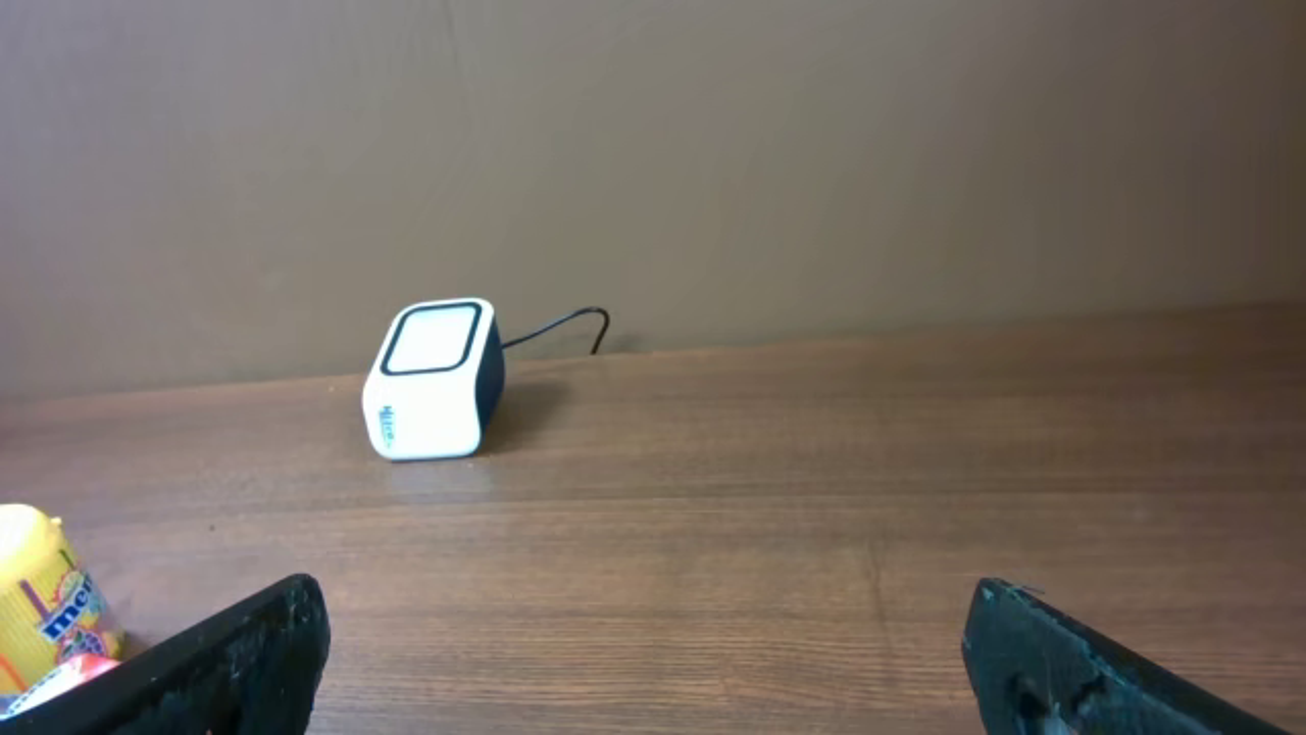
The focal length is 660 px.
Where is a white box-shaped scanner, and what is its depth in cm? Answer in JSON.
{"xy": [433, 388], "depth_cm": 48.8}
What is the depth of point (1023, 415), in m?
0.46
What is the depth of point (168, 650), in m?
0.07
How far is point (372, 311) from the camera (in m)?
0.67
